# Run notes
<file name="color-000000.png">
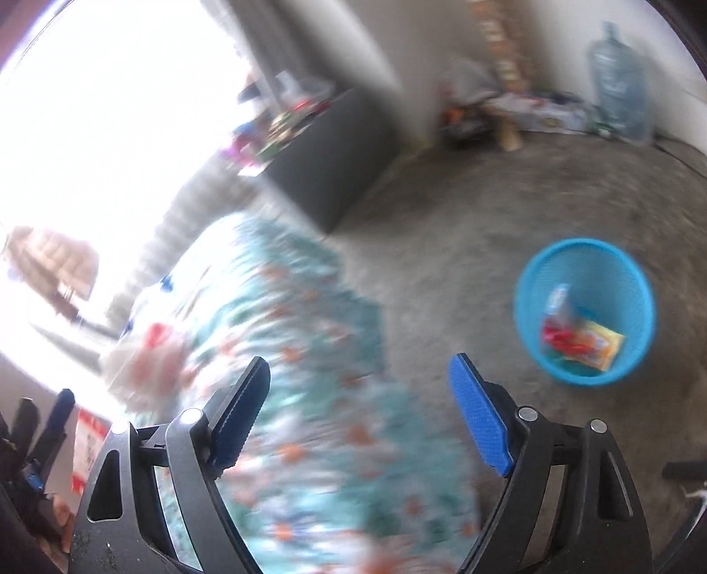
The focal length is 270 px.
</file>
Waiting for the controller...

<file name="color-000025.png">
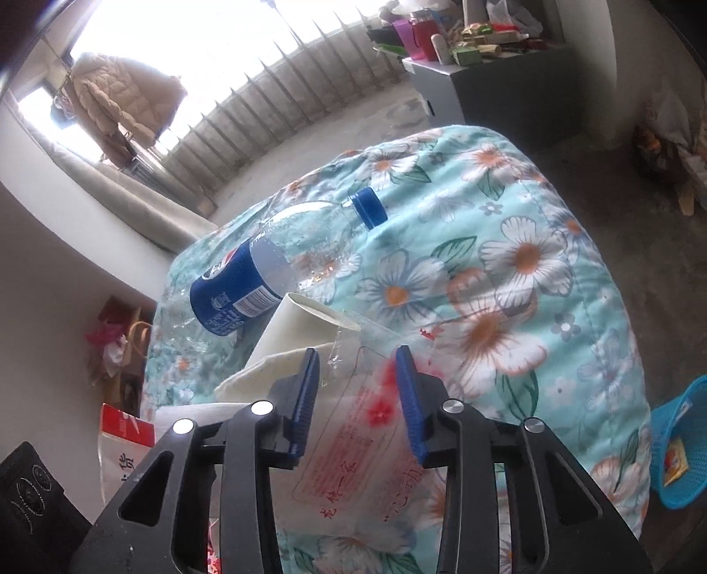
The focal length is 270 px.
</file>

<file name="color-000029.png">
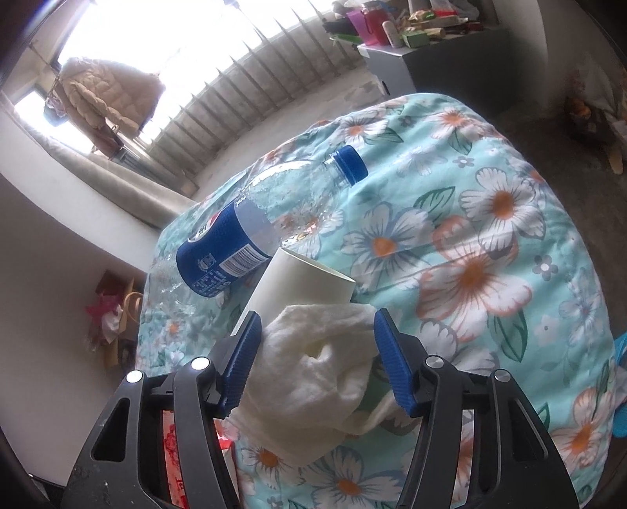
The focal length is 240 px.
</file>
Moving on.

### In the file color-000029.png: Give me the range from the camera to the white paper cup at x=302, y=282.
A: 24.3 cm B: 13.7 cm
B: 13.7 cm

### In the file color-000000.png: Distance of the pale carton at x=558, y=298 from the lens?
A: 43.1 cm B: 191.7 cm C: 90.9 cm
A: 43.1 cm

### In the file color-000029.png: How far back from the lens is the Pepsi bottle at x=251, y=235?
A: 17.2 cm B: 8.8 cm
A: 17.2 cm

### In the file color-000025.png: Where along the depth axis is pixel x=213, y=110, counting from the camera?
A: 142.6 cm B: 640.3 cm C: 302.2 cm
A: 142.6 cm

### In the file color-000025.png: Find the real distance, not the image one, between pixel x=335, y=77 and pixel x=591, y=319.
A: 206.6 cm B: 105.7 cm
A: 206.6 cm

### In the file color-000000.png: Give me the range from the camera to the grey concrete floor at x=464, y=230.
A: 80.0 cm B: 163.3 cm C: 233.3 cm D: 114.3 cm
A: 80.0 cm

